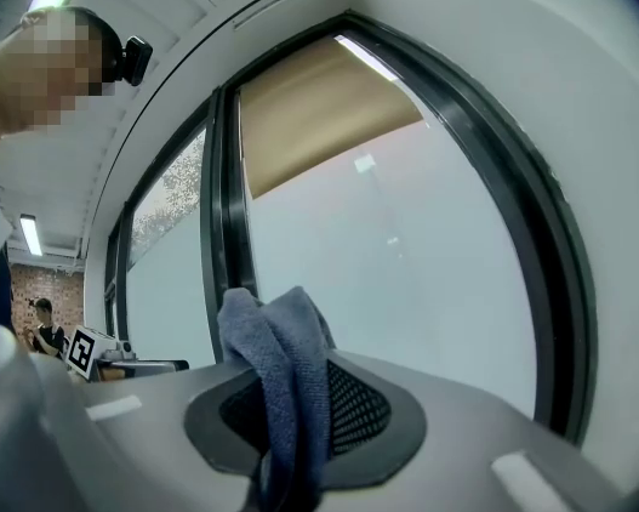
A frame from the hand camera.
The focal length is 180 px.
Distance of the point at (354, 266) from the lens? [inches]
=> 17
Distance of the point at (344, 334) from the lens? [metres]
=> 0.41
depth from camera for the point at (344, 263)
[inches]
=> 17
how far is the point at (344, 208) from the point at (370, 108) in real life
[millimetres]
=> 319
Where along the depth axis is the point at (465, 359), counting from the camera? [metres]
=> 0.30
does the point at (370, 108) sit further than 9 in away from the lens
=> Yep.
